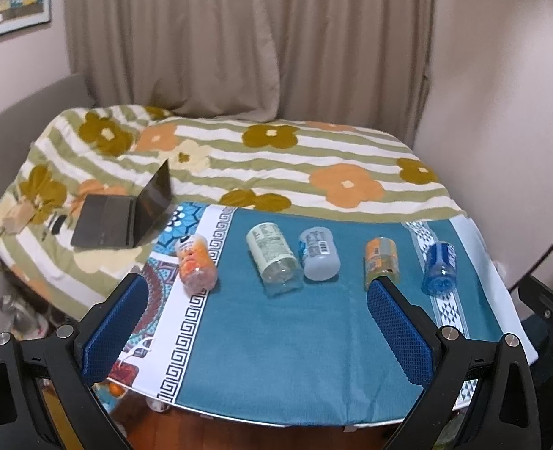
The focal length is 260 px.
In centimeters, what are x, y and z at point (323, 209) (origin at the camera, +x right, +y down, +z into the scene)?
(15.7, -5.0, 86.5)

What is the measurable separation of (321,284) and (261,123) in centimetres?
105.6

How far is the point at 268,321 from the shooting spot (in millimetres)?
378

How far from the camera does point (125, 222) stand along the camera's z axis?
0.763 meters

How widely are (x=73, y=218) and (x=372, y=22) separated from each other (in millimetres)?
1720

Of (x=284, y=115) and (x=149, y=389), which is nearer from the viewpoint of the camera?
(x=149, y=389)

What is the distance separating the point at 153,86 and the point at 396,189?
1443mm

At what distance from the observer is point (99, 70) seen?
1.111m

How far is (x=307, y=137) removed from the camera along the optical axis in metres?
1.189

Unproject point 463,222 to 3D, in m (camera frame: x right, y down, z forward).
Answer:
(0.471, 0.005, 0.535)

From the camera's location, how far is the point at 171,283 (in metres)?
0.408

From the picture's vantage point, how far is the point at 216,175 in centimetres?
98.7

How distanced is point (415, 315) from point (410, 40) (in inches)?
65.44

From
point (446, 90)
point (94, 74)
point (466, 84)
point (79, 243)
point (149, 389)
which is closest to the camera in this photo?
point (149, 389)

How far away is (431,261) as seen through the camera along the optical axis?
41.5 cm

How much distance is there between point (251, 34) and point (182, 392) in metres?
1.401

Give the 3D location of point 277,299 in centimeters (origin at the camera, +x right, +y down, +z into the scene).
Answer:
(0.3, 12.0, 40.6)

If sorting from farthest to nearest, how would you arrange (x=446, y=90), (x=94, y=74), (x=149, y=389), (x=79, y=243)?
1. (x=94, y=74)
2. (x=446, y=90)
3. (x=79, y=243)
4. (x=149, y=389)

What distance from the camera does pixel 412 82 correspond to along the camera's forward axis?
127.1 cm

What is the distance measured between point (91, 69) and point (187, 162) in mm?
1015

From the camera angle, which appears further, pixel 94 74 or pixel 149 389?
pixel 94 74

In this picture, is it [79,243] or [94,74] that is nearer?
[79,243]

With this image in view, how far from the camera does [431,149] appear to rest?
4.144 feet
